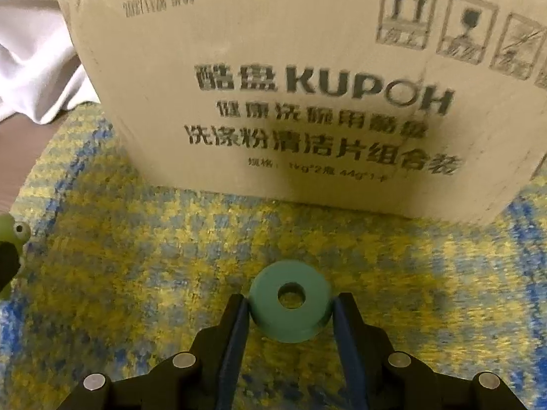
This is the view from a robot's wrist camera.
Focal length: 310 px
For a 0.02 m opening, is the teal toy near (289, 298) narrow enough? Answer yes or no. No.
Which is further into the scene, the cardboard box or the teal toy near (289, 298)? teal toy
